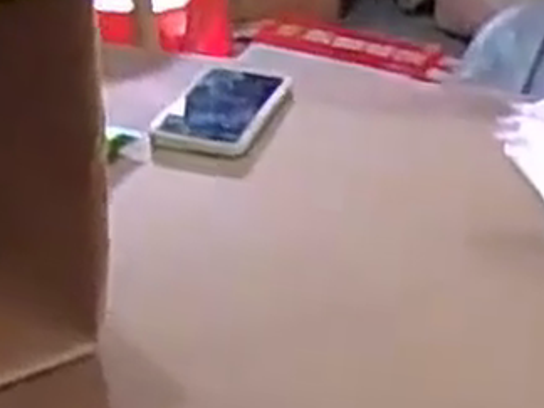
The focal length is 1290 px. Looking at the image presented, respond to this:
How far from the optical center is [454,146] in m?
1.106

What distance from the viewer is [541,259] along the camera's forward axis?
3.095 feet

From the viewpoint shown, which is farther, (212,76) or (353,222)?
(212,76)

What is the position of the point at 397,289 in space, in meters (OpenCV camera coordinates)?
(0.088, 0.060, 0.910)

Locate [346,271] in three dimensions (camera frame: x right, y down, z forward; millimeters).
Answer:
(54, 48, 930)

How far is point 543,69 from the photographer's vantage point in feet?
8.707

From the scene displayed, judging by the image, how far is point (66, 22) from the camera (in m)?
0.744

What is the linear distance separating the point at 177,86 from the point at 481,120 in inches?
10.95

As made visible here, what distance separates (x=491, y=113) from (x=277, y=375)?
44.7cm

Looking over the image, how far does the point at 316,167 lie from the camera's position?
3.504 feet

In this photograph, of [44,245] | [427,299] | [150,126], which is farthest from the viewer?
[150,126]

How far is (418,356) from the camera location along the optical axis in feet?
2.786

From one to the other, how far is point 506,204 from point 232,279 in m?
0.246

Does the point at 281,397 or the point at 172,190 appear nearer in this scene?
the point at 281,397

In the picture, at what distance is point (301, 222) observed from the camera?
98.8 centimetres

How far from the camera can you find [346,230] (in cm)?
98.1

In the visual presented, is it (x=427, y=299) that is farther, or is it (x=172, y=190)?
(x=172, y=190)

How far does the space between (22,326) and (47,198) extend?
8.0cm

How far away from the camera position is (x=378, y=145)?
43.35 inches

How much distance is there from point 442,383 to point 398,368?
30mm

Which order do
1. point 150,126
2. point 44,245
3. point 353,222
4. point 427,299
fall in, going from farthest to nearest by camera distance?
point 150,126
point 353,222
point 427,299
point 44,245

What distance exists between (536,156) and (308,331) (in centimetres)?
32.9

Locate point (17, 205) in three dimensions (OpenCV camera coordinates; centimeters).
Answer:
(-15.9, 0.1, 80.4)
